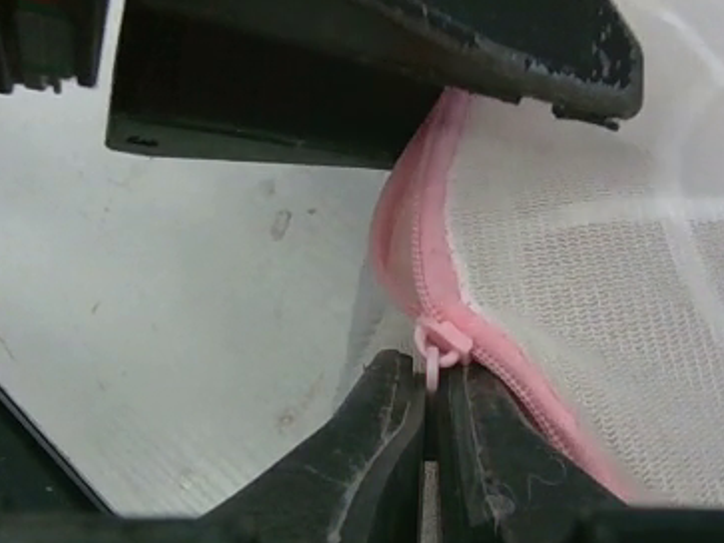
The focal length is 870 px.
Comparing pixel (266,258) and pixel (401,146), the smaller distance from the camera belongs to pixel (401,146).
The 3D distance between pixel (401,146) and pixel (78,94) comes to 0.243 metres.
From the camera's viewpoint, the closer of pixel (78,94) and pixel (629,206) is pixel (629,206).
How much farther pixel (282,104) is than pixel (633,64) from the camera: 0.025 metres.
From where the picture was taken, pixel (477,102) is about 0.154 metres away.
